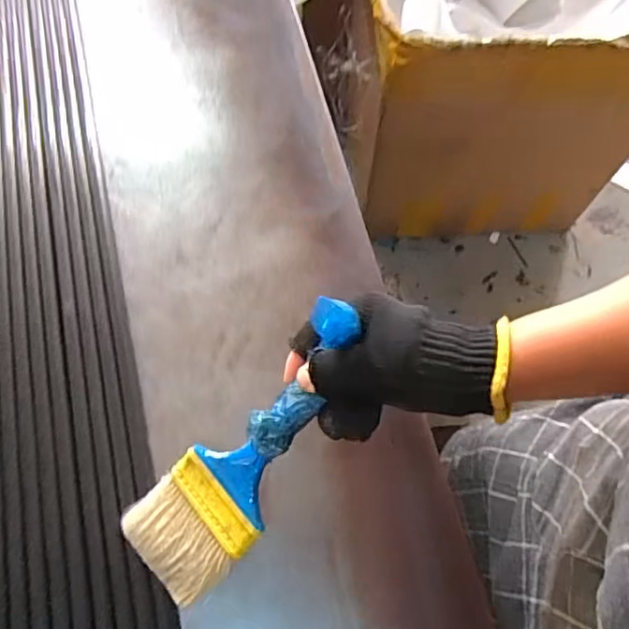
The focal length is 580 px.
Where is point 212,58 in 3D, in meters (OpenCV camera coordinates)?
(-0.101, -0.254, 0.578)

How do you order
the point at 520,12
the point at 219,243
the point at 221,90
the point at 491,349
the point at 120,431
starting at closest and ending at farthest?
1. the point at 491,349
2. the point at 120,431
3. the point at 219,243
4. the point at 221,90
5. the point at 520,12

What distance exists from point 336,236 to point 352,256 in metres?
0.024

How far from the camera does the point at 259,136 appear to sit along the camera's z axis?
0.541 meters

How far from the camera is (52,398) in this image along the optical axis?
45.4 cm

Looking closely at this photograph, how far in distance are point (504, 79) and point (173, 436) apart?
0.800 metres

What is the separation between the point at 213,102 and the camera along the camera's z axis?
1.820 feet

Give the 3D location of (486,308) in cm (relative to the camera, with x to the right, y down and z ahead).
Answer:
(38.8, -1.4, 131.5)

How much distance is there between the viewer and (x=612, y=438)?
41.1 centimetres

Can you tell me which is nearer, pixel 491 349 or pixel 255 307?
pixel 491 349

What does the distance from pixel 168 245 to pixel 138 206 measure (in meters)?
0.052

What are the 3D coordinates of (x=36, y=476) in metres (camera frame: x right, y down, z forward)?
(-0.207, 0.121, 0.433)

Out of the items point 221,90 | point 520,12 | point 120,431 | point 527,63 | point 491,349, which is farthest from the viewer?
point 520,12

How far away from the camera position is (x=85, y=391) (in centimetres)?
45.3

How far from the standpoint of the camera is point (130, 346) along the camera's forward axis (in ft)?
1.508

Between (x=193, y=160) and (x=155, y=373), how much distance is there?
0.202m

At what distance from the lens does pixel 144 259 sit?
1.593 ft

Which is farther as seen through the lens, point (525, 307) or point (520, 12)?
point (525, 307)

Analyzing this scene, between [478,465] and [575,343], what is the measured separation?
25.6 centimetres

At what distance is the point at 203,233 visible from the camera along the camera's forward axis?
0.495 meters

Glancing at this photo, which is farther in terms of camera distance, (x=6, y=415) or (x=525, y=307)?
(x=525, y=307)

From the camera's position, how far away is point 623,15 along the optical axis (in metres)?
1.111

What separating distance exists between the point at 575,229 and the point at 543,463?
1.064 metres
